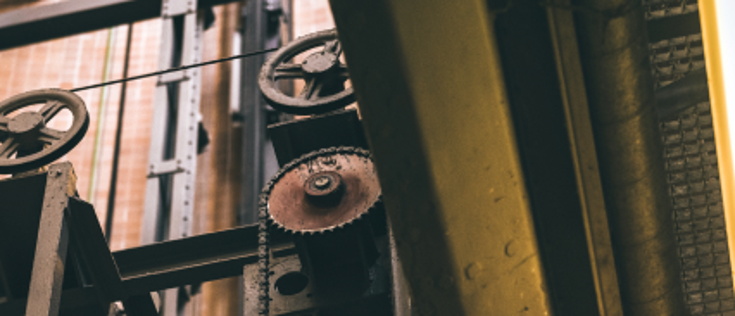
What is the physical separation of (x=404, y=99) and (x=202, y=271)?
102 inches

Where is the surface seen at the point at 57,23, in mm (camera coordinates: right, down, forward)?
(-3231, -1406, 9970)

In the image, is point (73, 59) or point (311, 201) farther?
point (73, 59)

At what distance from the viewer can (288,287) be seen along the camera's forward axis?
465cm

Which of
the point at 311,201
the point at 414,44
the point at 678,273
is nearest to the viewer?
the point at 414,44

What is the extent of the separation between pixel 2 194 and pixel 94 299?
73 cm

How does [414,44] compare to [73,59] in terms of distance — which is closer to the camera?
[414,44]

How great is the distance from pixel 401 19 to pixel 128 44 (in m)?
9.56

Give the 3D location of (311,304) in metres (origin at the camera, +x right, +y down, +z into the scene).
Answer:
(-0.26, 0.69, 4.52)

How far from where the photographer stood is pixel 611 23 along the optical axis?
274 cm

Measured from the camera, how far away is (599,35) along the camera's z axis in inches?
109

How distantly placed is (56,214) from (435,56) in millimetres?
2398

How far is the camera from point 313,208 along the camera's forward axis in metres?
4.64

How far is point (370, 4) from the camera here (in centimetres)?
264

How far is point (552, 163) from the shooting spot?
10.5ft

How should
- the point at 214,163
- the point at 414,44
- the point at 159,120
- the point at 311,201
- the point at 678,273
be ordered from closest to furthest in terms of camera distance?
the point at 414,44 < the point at 678,273 < the point at 311,201 < the point at 159,120 < the point at 214,163

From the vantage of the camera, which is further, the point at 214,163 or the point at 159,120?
the point at 214,163

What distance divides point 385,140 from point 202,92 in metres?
8.86

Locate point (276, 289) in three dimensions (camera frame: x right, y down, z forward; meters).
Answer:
(-0.44, 0.63, 4.63)

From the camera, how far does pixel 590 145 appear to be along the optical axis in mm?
3052

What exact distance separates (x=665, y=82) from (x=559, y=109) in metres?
0.87

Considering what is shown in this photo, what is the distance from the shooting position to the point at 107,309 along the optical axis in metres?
5.07

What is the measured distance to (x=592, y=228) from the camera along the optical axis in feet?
10.6
